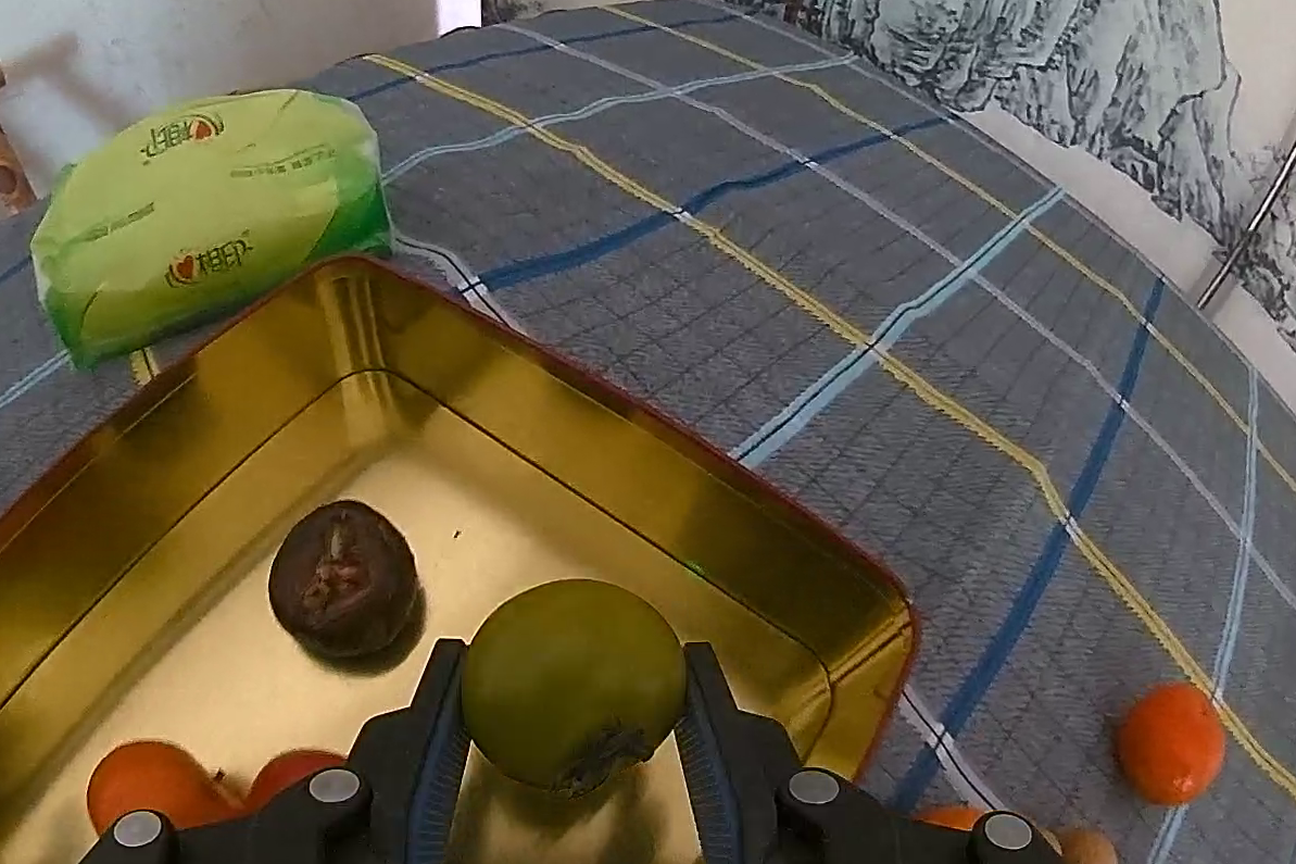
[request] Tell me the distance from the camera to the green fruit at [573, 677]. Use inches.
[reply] Approximately 4 inches.
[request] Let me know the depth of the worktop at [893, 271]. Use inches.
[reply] Looks like 11 inches.
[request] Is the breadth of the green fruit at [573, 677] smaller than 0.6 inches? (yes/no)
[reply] No
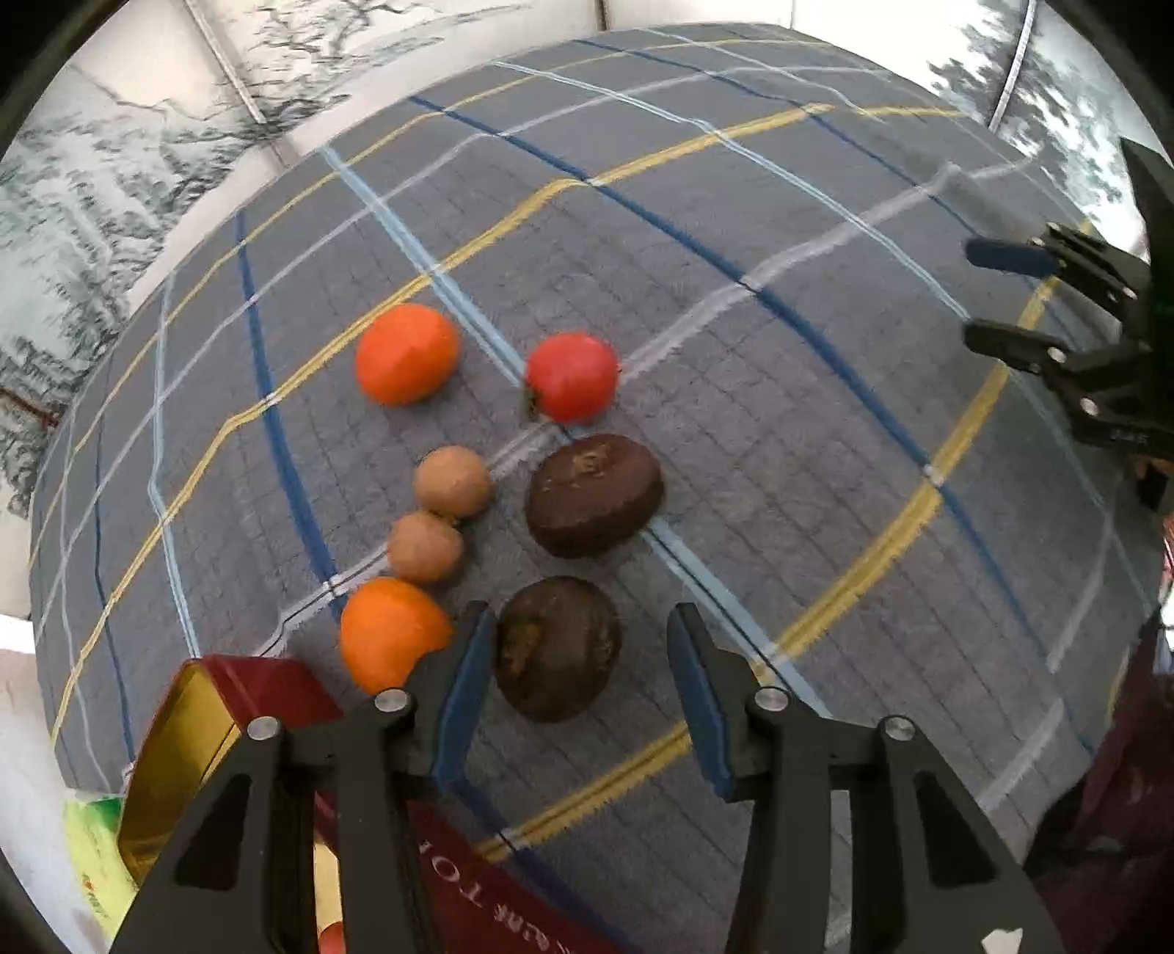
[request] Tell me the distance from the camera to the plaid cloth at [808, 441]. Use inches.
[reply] Approximately 6 inches.
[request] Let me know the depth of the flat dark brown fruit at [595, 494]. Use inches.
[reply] Looks like 5 inches.
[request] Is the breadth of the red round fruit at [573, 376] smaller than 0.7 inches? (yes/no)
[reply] No
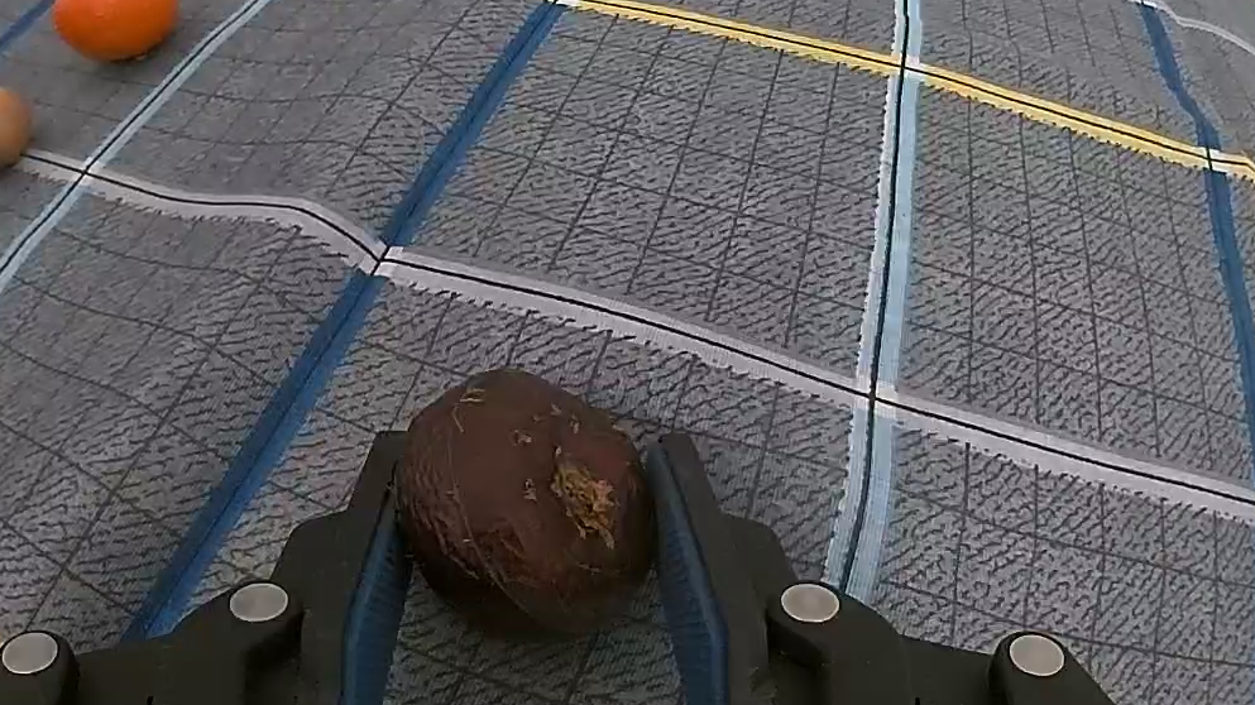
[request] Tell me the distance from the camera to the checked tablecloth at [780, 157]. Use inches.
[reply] Approximately 7 inches.
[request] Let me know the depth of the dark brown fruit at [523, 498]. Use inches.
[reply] Looks like 4 inches.
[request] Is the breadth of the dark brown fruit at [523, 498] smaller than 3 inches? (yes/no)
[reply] Yes
